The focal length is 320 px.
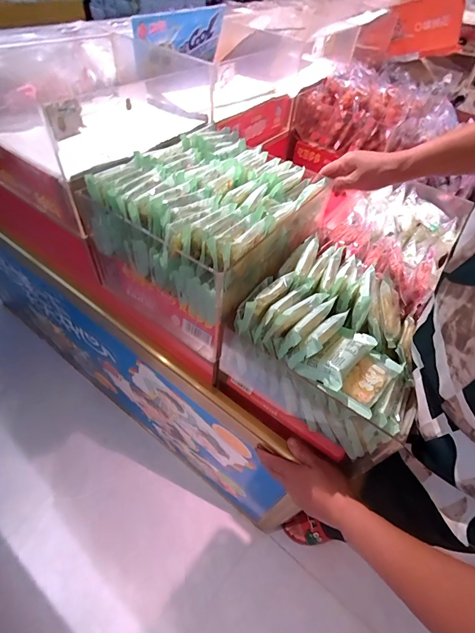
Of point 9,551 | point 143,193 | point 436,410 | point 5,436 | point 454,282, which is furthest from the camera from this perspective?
point 5,436

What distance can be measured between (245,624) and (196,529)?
27.0 cm

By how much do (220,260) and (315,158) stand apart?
1.982ft

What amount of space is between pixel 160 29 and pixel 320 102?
1.259 feet

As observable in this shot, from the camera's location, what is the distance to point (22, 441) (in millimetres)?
1153

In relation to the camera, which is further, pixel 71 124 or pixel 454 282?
pixel 71 124

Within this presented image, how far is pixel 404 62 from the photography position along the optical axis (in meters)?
1.079

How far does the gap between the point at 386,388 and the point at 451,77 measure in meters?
1.130

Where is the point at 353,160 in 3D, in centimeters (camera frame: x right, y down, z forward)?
(17.8, -23.8, 49.3)

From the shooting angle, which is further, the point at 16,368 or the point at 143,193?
the point at 16,368

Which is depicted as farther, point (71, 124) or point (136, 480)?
point (136, 480)

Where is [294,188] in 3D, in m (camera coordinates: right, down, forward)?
(0.092, -0.206, 0.516)

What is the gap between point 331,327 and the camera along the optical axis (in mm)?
376

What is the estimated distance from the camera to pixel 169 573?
37.60 inches

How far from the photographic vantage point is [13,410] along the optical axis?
1.206 m

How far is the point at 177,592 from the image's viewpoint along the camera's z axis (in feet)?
3.039

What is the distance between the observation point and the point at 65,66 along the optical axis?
68.4 centimetres

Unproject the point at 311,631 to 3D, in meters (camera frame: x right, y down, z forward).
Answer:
(0.207, 0.884, 0.904)

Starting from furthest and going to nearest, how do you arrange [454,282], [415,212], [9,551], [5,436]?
[5,436]
[9,551]
[415,212]
[454,282]

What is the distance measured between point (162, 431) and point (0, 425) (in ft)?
2.096

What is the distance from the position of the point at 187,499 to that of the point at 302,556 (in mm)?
396

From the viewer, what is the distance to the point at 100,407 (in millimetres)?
1235

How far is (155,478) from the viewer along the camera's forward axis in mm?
1134
